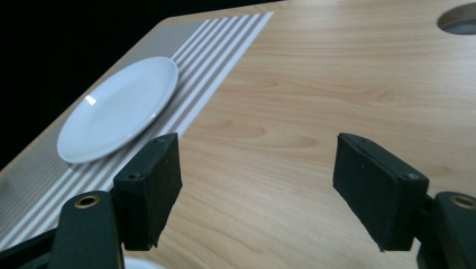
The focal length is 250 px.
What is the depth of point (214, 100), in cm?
29.1
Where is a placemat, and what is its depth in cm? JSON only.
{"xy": [206, 45], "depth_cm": 39.4}
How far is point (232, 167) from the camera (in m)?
0.218
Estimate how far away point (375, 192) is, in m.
0.075
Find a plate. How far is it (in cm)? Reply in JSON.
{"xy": [121, 107], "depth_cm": 37.5}
